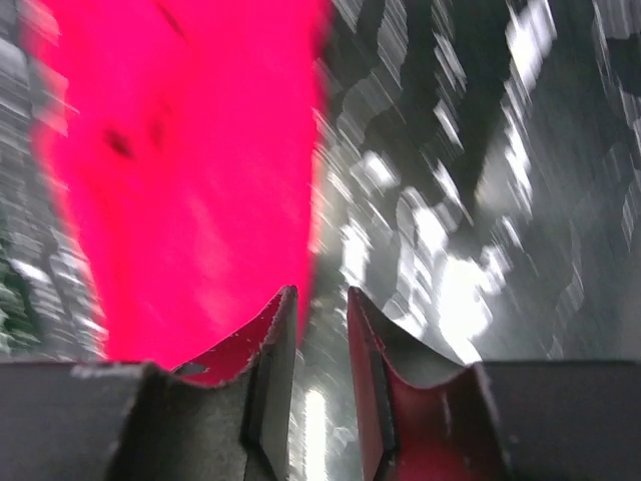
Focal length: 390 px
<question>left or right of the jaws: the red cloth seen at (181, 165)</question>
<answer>Should be left.</answer>
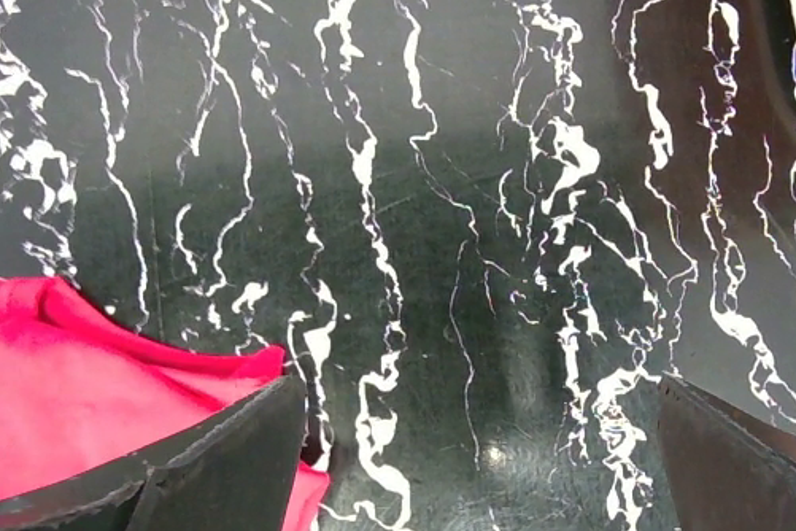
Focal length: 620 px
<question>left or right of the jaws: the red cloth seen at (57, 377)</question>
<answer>Should be left.</answer>
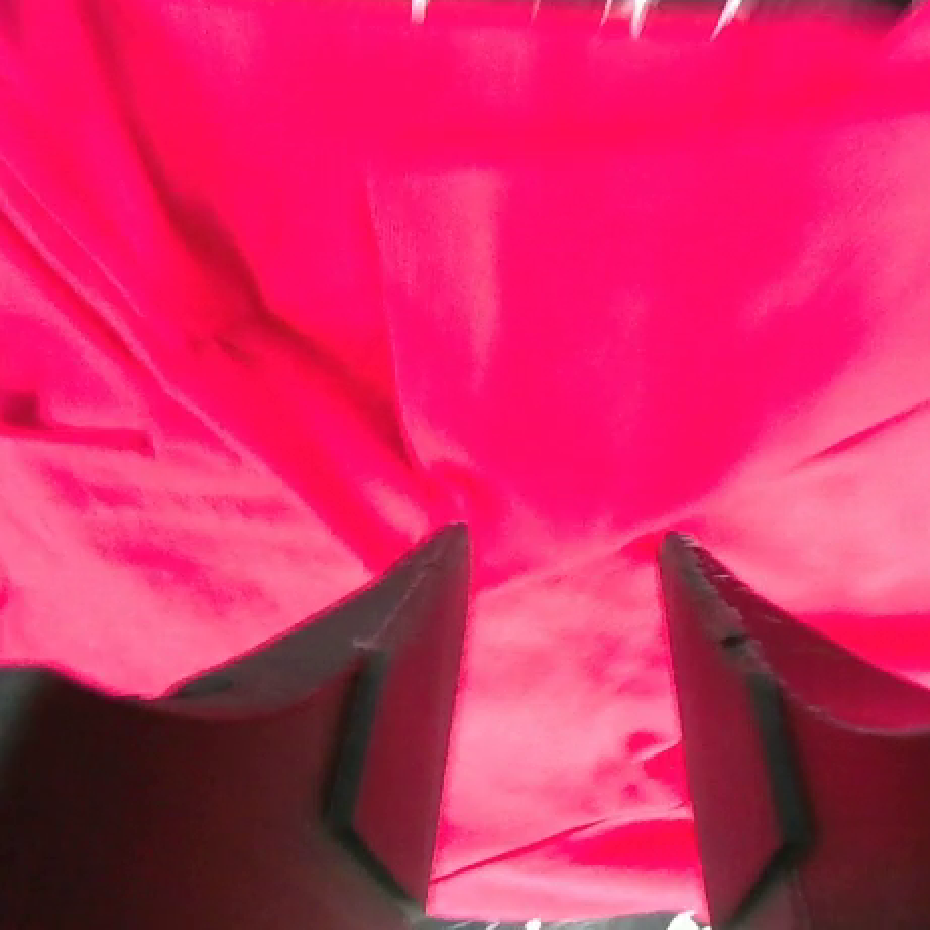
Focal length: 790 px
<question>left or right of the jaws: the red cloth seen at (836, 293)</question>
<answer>Should be right.</answer>
